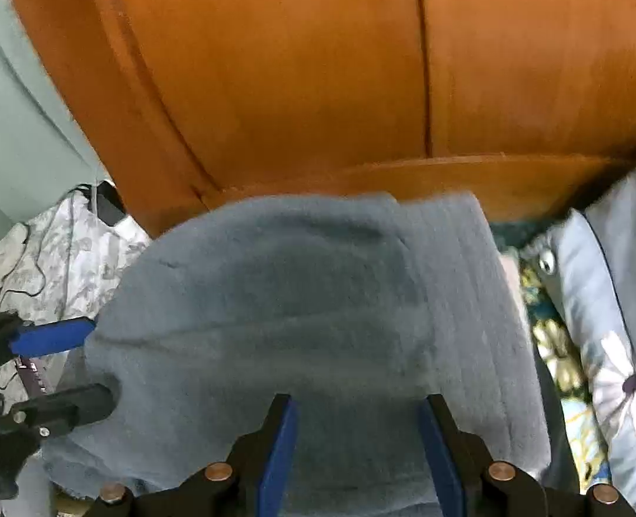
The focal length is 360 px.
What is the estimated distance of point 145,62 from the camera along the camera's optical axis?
293mm

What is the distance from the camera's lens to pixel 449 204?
16.4cm

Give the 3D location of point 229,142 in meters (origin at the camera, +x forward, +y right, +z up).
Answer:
(0.381, -0.099, 0.130)

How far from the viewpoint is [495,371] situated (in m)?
0.127

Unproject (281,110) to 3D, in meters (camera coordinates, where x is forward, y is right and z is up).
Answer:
(0.345, -0.039, 0.150)

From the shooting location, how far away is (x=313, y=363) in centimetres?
13.8

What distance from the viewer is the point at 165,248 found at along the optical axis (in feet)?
0.629

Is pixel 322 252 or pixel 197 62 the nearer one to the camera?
pixel 322 252

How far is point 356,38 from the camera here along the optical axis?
275mm

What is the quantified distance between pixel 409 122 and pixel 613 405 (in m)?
0.370

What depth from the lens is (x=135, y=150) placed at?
1.276 ft

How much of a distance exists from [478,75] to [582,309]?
26.8cm

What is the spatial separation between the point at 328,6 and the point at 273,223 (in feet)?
0.690

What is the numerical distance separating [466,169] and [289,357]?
13.43 inches

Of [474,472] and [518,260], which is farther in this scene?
[518,260]

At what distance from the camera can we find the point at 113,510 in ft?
0.173

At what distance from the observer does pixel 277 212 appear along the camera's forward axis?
0.585 ft

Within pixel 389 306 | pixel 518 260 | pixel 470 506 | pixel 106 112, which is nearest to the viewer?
pixel 470 506

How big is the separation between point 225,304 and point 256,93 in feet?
0.812

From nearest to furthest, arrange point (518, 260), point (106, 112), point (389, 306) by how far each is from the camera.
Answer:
point (389, 306) → point (106, 112) → point (518, 260)

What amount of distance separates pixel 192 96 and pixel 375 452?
35.3cm

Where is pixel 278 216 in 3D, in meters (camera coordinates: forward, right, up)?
(0.178, -0.020, 0.021)

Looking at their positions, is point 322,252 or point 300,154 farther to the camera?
point 300,154
